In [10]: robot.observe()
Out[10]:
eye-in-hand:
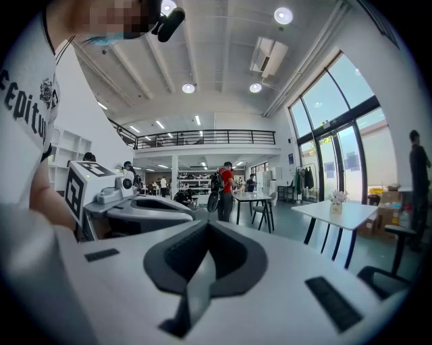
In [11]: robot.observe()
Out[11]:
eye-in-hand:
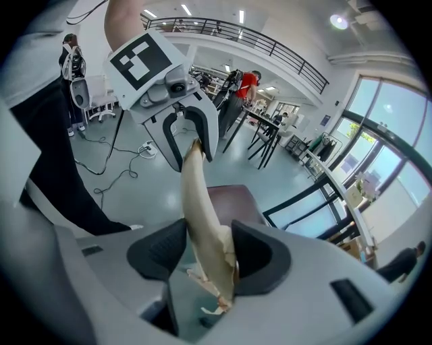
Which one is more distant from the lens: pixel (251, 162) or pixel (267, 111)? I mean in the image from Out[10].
Pixel (251, 162).
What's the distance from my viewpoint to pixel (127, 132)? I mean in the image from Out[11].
4ft.
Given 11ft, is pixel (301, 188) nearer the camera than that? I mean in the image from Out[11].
Yes.
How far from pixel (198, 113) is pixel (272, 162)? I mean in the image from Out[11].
8ft.
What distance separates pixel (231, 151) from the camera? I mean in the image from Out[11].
6ft.
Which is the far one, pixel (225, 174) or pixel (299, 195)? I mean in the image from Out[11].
Pixel (225, 174).
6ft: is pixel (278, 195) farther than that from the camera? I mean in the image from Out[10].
Yes.
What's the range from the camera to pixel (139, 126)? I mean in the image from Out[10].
16ft.
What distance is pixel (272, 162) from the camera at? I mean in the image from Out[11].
7ft.
